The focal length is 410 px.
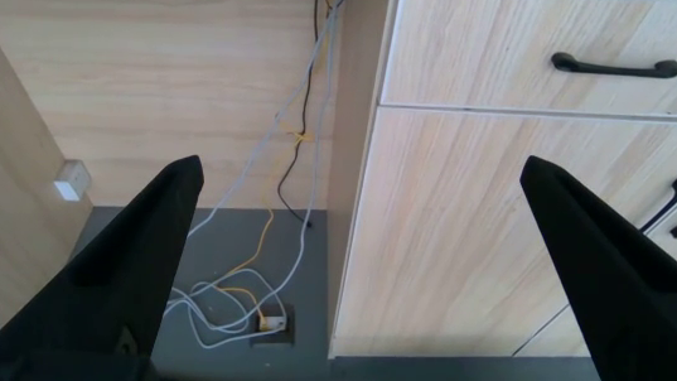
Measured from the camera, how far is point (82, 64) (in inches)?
38.68

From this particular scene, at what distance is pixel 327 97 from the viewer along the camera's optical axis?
3.423 ft

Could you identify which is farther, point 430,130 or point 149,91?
point 149,91

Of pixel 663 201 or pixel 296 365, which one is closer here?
pixel 663 201

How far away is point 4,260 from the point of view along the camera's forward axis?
0.990 metres

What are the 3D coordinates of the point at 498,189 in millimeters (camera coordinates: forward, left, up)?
(540, -203, -1)

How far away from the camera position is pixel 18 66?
3.224 ft

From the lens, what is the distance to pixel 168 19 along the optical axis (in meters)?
0.901

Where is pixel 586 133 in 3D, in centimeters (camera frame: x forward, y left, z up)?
(46.7, -27.1, 6.2)

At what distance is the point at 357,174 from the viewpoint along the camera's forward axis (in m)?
0.561

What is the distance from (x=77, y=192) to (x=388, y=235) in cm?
98.9

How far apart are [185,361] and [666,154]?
1085 mm

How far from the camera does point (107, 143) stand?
3.812 ft

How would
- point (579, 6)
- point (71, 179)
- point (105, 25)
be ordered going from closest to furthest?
point (579, 6), point (105, 25), point (71, 179)

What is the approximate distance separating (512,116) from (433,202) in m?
0.156

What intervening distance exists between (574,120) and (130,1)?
856 mm

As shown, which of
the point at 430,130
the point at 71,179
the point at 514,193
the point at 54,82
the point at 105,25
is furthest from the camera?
the point at 71,179

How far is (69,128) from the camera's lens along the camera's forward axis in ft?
3.683

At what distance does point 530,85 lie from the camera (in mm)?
420

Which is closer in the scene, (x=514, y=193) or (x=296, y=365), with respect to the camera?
(x=514, y=193)

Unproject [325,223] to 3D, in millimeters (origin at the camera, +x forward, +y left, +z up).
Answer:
(1345, 39, -113)

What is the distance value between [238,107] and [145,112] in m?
0.242

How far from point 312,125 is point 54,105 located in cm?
64.9
